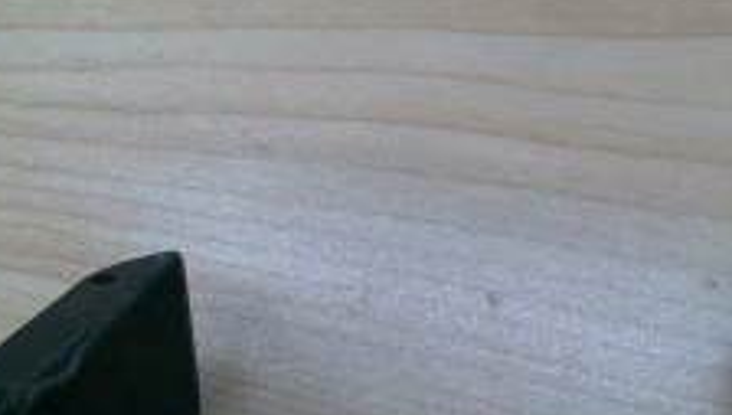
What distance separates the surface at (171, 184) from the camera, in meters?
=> 0.120
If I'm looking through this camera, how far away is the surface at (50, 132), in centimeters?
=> 12.8
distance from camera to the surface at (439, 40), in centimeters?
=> 13.2
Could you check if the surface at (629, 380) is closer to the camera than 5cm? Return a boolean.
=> false
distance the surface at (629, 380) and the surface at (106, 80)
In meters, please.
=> 0.102
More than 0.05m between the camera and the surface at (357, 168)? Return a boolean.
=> true
